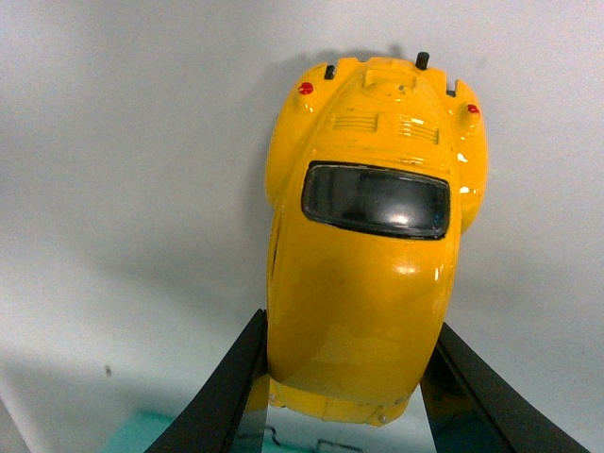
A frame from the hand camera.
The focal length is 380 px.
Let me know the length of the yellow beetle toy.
At full length, the yellow beetle toy measures close to 8 cm.

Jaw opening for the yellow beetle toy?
The physical width of the yellow beetle toy comes out to 4 cm.

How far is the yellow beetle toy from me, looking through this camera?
The yellow beetle toy is at a depth of 7 cm.

